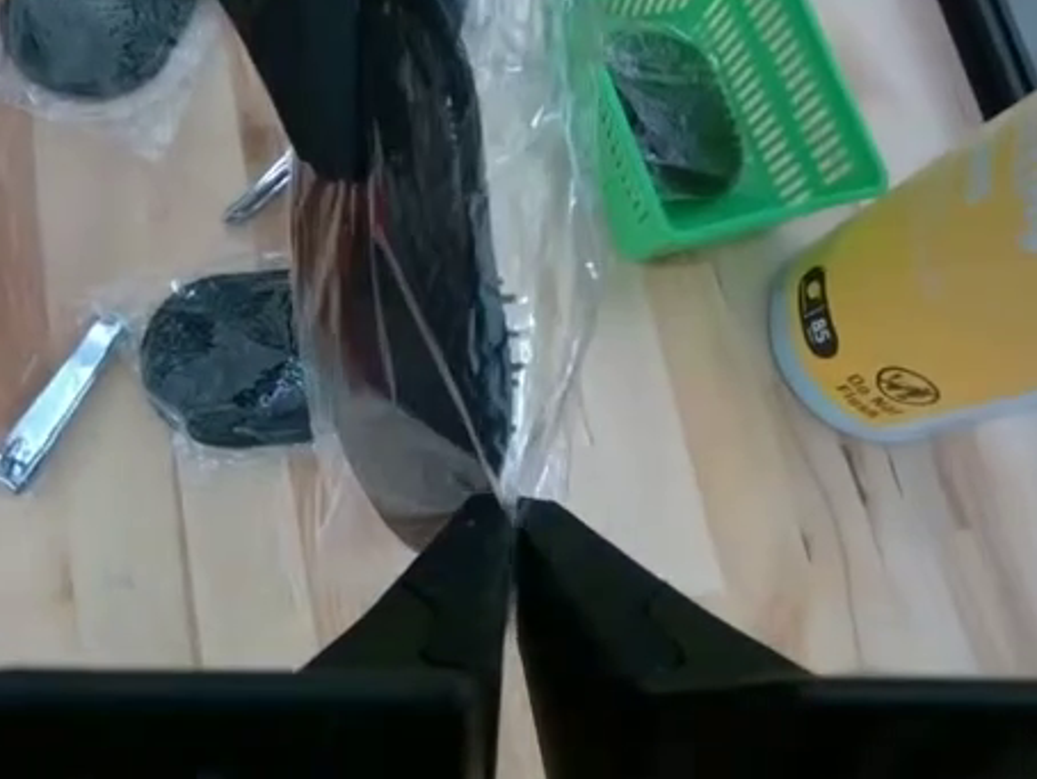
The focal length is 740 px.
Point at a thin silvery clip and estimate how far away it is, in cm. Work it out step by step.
Location: (14, 462)
Edges: (1, 484), (111, 318)
Size in pixels = √((111 − 1)² + (484 − 318)²) = 199 px
Physical size ≈ 7.5 cm
Depth = focal length × physical size / size in pixels = 740 × 7.5 / 199 = 27.9 cm
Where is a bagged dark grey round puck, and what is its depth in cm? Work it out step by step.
Location: (90, 28)
Edges: (3, 39), (179, 39)
Size in pixels = 179 − 3 = 176 px
Physical size ≈ 7.4 cm
Depth = focal length × physical size / size in pixels = 740 × 7.4 / 176 = 31.1 cm
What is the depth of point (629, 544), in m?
0.320
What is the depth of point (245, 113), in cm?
33.9
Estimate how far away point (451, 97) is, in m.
0.108
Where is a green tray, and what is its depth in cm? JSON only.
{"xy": [812, 170], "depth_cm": 34.5}
